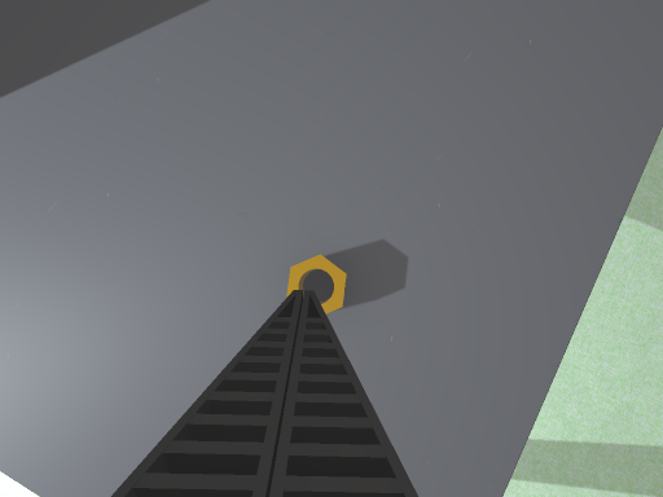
Input: Compute the distance between the fingertips and the nut at pixel column 324, row 264. [meters]
Output: 0.07 m
Input: Compute the distance between the fingertips and the spot at column 58, row 21. [meters]
Output: 0.34 m
Input: Compute the distance between the fingertips and the spot at column 181, row 196. [meters]
Output: 0.16 m
